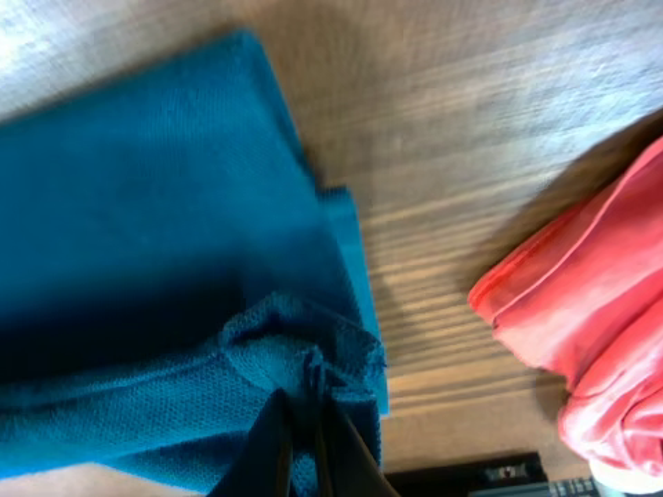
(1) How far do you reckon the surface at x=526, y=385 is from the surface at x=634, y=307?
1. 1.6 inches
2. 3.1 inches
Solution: 2.
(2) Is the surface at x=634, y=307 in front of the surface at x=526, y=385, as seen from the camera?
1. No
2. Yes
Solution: 2.
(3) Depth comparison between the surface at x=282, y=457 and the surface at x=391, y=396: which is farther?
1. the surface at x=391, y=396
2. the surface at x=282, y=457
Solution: 1.
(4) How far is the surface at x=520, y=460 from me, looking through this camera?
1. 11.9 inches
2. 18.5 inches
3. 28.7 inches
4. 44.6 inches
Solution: 1.
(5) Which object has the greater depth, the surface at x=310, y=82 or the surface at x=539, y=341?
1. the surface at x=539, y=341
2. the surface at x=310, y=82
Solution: 1.
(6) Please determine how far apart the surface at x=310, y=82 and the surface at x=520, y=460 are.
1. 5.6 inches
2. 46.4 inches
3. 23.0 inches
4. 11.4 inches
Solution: 4.
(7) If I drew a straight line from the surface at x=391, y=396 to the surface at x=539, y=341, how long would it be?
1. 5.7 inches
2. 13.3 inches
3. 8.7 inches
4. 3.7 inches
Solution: 4.
